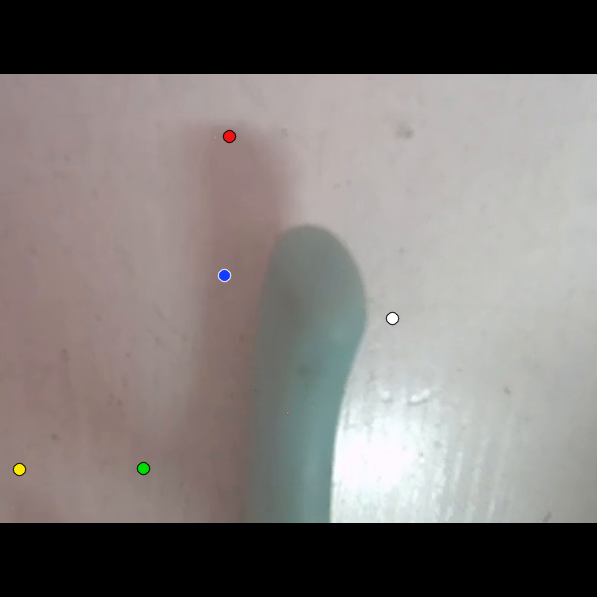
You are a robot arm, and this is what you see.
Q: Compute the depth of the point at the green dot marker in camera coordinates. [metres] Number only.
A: 0.084
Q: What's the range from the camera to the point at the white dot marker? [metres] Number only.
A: 0.087
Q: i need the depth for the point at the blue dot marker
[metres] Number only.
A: 0.079
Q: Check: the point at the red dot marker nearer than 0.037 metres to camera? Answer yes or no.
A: no
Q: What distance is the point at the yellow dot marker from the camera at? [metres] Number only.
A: 0.079
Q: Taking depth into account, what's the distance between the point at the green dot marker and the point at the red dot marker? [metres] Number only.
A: 0.048
